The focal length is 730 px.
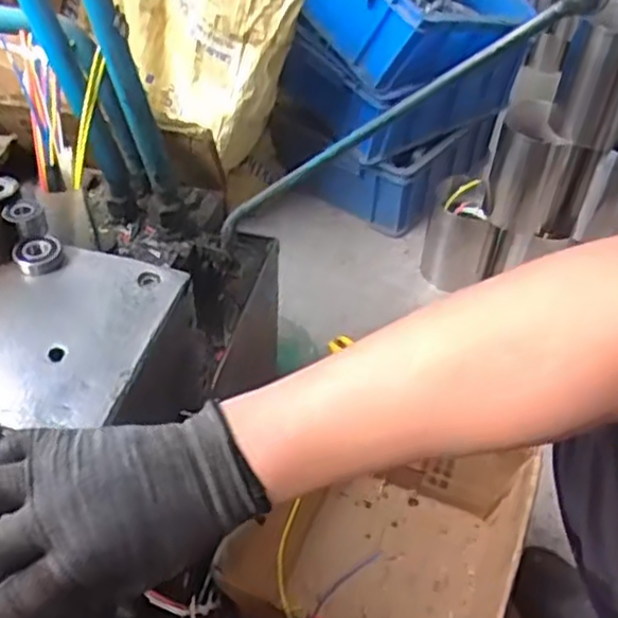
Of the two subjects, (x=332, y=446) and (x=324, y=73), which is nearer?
(x=332, y=446)

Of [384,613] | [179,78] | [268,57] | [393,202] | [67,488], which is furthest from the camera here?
[393,202]

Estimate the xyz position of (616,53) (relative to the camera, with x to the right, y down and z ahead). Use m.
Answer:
(0.403, -0.335, 0.969)

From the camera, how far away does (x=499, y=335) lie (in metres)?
0.36

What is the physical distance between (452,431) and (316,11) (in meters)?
0.99

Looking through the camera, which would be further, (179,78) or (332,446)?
(179,78)

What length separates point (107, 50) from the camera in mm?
649

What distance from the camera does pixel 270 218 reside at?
1.34 metres

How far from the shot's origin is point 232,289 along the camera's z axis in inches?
34.63

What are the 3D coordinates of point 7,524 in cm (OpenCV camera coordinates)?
(-14.7, 10.5, 35.1)

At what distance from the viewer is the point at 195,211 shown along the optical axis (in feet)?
2.72

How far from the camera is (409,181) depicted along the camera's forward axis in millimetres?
1353

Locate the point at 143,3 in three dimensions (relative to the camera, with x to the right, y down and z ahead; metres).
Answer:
(-0.260, -0.480, 1.147)

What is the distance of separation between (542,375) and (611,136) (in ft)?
2.98

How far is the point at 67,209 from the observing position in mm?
700

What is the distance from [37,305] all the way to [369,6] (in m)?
0.77

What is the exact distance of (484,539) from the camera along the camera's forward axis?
949 mm

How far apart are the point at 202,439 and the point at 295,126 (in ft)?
3.46

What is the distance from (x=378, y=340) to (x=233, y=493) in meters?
0.11

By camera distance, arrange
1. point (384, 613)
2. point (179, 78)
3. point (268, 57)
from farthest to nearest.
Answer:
point (179, 78), point (268, 57), point (384, 613)

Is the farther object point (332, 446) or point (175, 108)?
point (175, 108)

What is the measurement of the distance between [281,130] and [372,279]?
35.2cm

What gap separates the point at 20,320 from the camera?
574 mm
